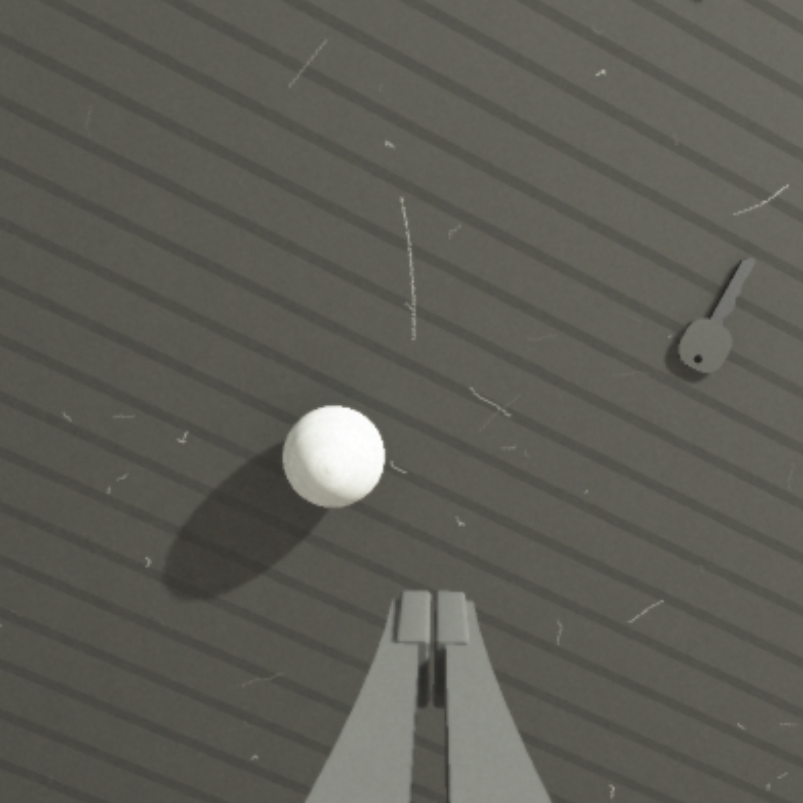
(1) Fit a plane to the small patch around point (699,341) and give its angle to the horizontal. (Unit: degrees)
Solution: 0 deg.
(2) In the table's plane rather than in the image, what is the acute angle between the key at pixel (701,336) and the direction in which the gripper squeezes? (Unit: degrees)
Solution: 64 deg.
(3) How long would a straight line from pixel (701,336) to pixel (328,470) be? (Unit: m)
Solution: 0.177m.
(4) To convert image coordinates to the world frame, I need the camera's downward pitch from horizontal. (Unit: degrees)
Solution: 81 deg.
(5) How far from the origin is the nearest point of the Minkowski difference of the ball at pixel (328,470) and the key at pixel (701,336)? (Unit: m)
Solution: 0.140m.
